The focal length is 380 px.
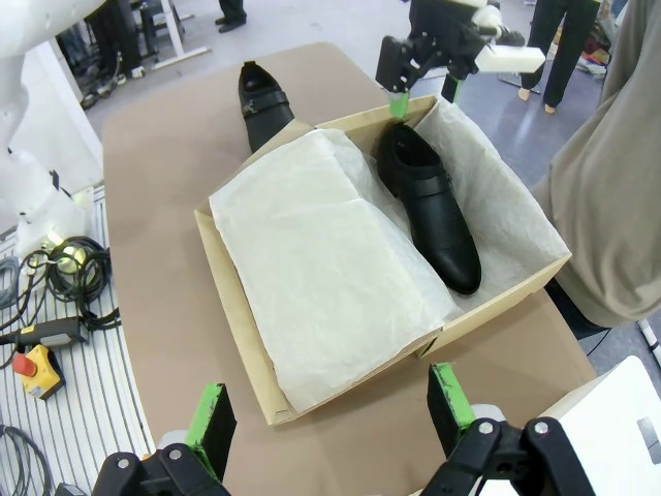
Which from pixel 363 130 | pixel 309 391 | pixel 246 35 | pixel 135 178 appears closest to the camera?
pixel 309 391

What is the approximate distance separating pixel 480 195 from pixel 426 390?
25.0 centimetres

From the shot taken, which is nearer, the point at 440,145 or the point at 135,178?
the point at 440,145

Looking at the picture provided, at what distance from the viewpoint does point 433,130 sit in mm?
489

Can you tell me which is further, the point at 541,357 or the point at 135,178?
the point at 135,178

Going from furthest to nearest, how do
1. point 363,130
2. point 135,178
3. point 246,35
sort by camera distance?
point 246,35 → point 135,178 → point 363,130

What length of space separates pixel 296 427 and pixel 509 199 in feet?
1.221

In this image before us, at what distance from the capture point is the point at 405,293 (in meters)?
0.337

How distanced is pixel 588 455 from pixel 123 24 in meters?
2.857

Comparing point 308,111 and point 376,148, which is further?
point 308,111

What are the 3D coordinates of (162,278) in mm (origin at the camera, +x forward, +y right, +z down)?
(551, -253, 29)

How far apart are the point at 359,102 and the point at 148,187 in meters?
0.430

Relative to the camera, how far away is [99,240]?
65.3 cm

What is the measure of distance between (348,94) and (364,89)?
3.3 centimetres

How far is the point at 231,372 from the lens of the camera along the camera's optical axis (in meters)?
0.467

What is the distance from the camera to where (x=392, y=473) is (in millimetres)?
378

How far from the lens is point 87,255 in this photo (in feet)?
1.971

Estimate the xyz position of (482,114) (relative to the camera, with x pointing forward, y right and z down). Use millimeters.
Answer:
(1698, 799, -735)

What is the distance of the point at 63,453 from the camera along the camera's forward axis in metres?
0.455

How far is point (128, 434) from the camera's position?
465mm

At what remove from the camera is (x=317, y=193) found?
399 millimetres

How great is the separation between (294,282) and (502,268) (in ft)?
0.870

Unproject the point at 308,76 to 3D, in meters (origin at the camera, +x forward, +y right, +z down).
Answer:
(0.732, -0.035, -0.384)
